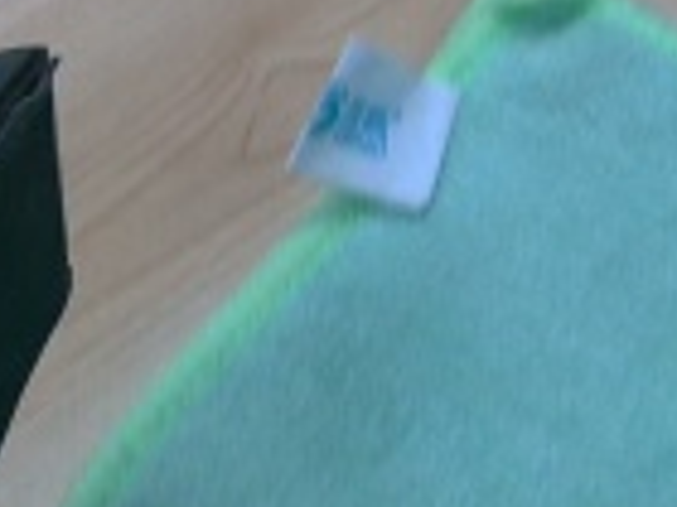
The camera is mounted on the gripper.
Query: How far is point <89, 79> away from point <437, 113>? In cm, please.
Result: approximately 6.3 centimeters
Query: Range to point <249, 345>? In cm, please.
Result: approximately 16.4 centimeters
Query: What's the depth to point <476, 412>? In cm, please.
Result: approximately 16.0 centimeters
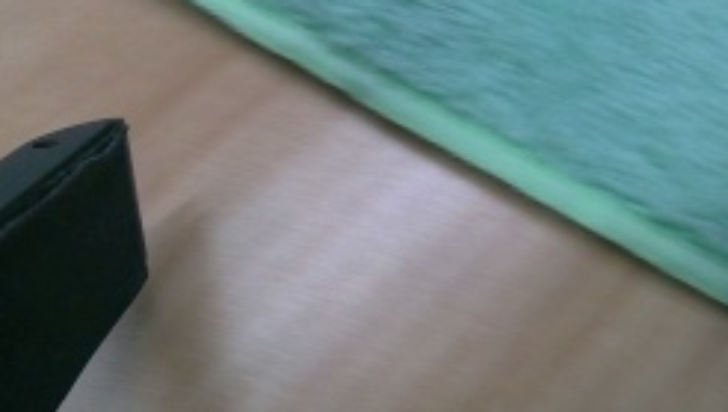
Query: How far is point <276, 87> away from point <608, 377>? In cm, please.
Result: approximately 7.2 centimeters
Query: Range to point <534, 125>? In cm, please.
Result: approximately 10.8 centimeters
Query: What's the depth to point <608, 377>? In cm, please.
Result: approximately 9.5 centimeters
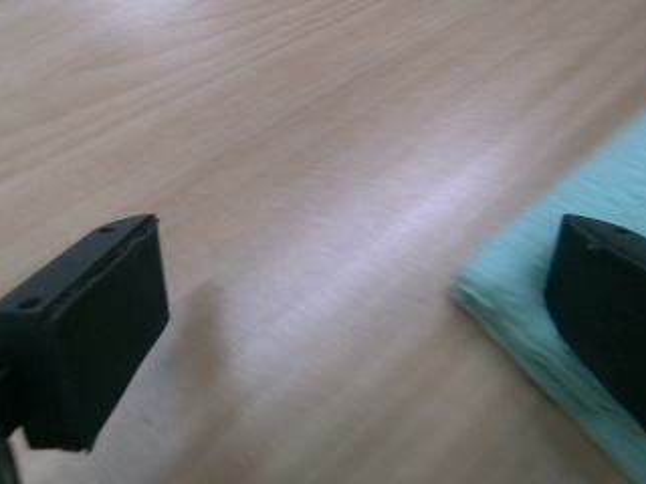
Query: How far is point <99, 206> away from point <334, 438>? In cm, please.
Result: approximately 8.9 centimeters
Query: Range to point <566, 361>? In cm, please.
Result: approximately 9.4 centimeters
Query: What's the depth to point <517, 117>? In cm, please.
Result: approximately 13.3 centimeters
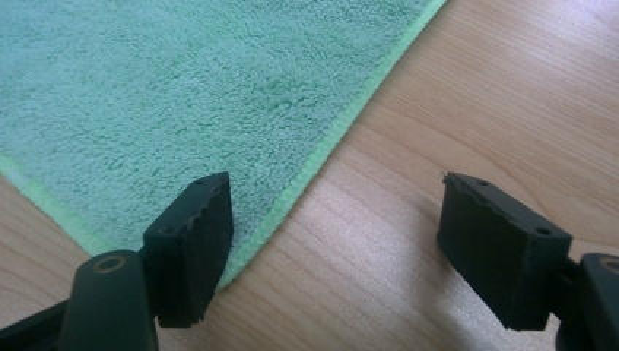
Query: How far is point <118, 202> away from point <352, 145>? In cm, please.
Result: approximately 8.0 centimeters
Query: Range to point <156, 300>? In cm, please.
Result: approximately 6.4 centimeters
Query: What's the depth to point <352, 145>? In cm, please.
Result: approximately 11.9 centimeters
